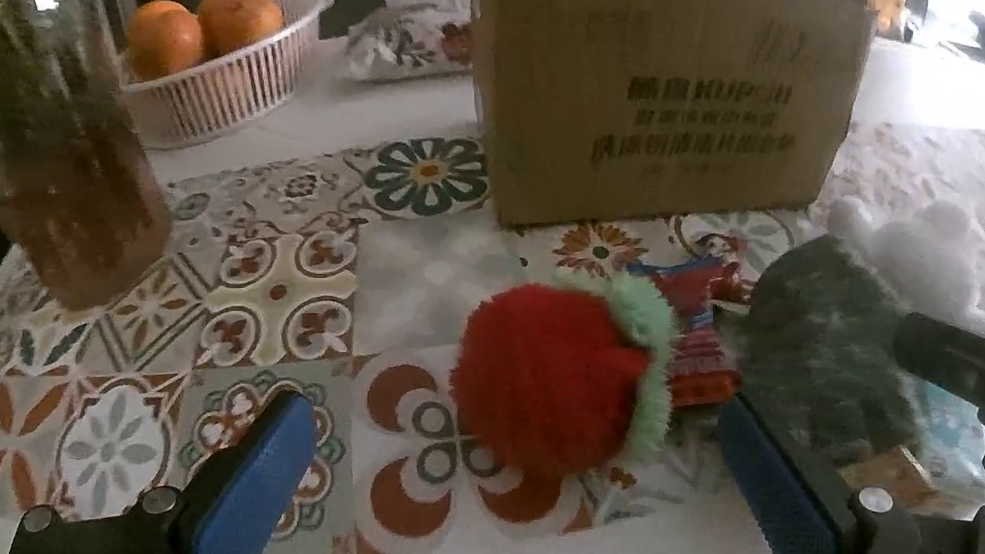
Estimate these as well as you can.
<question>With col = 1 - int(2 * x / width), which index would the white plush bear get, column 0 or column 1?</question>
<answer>column 0</answer>
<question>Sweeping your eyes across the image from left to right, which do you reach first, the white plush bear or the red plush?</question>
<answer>the red plush</answer>
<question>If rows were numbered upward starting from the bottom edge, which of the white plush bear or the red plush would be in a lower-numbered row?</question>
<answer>the red plush</answer>
